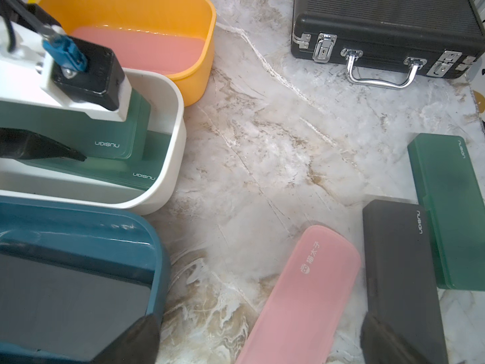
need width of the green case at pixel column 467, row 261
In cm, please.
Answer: ~7.5 centimeters
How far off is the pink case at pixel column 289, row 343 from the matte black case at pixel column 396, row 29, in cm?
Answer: ~42.6 centimeters
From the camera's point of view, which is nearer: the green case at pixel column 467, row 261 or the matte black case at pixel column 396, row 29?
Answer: the green case
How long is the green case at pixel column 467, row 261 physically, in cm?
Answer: ~19.4 centimeters
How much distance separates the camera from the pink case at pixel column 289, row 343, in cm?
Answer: ~23.2 centimeters
